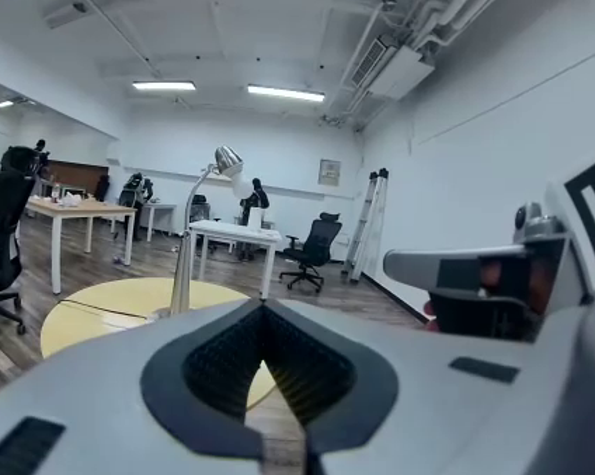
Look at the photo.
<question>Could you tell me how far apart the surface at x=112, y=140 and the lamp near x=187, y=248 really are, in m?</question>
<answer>6.03 m</answer>
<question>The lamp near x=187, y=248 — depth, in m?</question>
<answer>0.43 m</answer>
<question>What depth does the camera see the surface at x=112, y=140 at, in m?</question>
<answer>3.76 m</answer>
